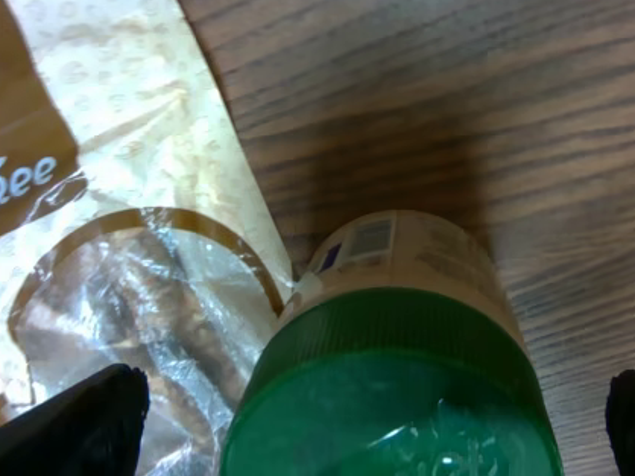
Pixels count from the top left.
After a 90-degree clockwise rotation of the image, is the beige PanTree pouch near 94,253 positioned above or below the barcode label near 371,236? above
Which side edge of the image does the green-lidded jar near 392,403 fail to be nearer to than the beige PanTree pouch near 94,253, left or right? left
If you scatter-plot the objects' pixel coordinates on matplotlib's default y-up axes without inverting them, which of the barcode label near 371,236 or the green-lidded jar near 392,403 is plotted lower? the barcode label
